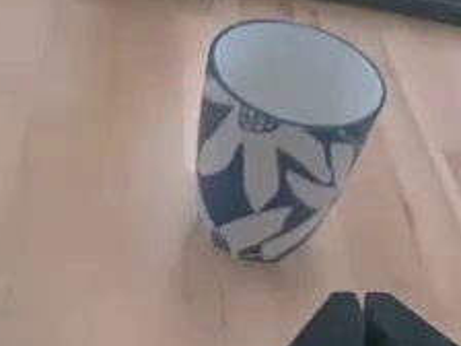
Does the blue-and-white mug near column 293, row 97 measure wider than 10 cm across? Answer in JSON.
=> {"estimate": false}
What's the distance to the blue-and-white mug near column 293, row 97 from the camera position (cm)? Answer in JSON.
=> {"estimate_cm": 34.4}
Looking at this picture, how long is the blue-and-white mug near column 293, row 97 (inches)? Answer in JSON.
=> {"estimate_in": 4.8}
